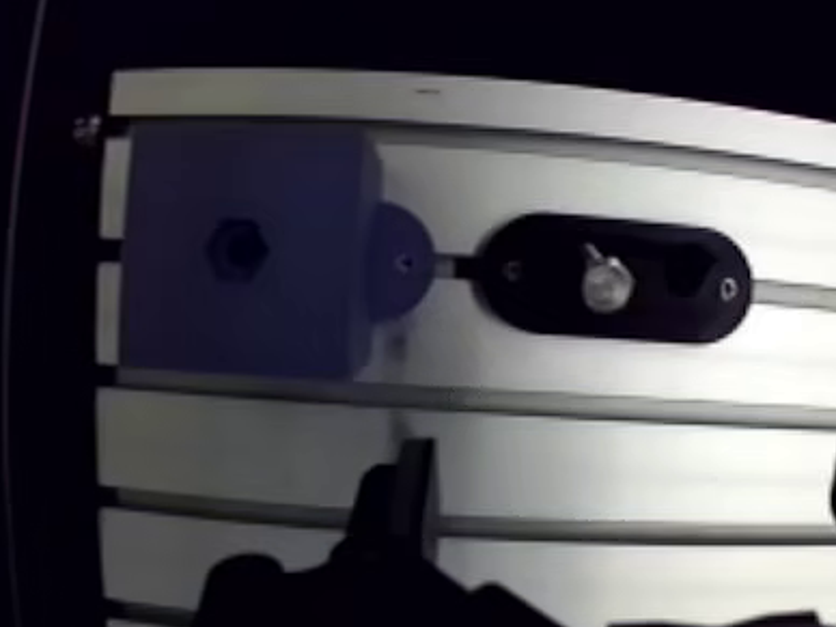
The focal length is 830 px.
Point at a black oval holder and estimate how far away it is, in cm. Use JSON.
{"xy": [617, 276], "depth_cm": 26.3}
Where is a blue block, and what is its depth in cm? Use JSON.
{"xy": [242, 248], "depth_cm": 23.8}
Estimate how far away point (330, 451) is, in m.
0.315
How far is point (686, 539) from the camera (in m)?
0.331
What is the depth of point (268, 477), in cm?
31.4
